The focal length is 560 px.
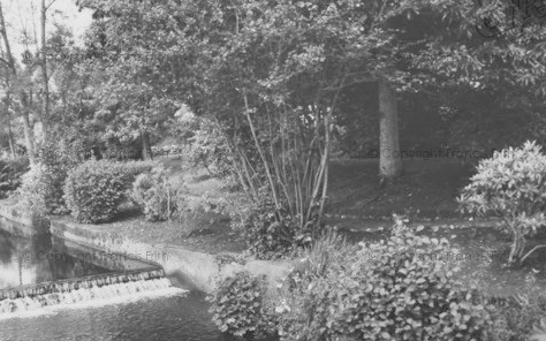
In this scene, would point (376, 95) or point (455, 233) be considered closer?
point (455, 233)

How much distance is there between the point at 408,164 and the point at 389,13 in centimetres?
525

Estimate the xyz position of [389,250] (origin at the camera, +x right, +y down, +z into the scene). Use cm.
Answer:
(116, 79, 552)

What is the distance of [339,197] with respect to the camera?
40.7 feet

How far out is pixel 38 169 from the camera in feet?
57.7

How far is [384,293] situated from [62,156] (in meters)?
14.0

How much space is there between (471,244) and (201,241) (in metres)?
5.13

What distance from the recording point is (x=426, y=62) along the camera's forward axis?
386 inches

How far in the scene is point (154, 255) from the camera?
36.8ft

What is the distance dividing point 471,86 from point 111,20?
682cm

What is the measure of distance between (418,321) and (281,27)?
462cm

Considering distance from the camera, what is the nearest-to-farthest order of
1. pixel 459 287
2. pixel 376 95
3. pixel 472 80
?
pixel 459 287
pixel 472 80
pixel 376 95

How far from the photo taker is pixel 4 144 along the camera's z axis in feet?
126

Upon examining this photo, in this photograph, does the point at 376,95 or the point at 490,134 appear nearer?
the point at 490,134

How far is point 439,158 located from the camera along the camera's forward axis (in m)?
13.3

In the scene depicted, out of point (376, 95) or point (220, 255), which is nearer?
point (220, 255)

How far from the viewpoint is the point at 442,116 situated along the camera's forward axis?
13.0m

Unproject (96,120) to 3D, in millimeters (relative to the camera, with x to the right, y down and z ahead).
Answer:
(-7318, -2080, 23291)

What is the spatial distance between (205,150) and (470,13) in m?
6.73

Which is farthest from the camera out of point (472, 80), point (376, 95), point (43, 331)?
point (376, 95)

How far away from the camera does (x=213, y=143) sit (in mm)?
11674

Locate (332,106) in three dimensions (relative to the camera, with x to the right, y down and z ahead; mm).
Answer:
(969, -1044, 9073)

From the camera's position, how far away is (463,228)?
9181 millimetres
